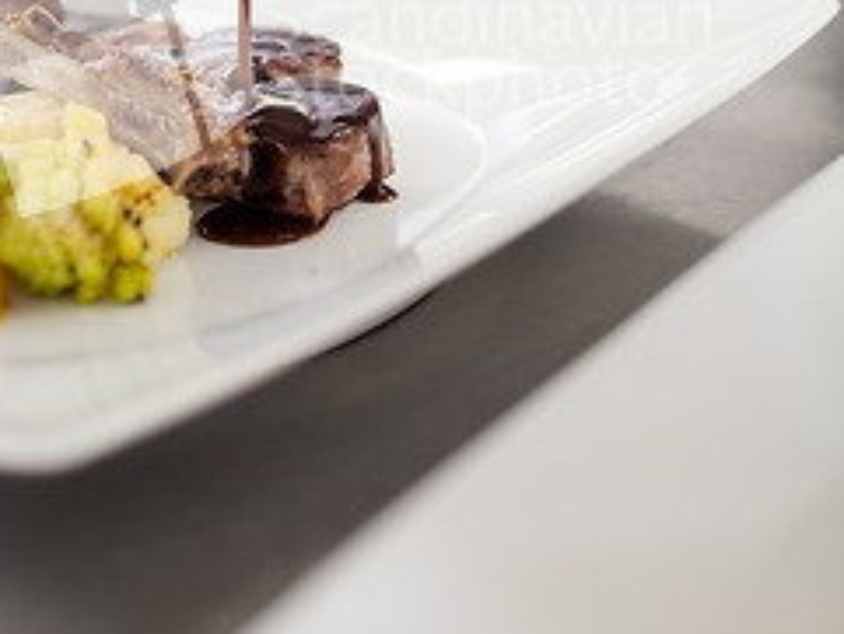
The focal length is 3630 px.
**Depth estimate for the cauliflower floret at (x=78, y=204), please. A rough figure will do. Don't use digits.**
seventy-two centimetres

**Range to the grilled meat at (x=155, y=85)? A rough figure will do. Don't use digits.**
seventy-six centimetres

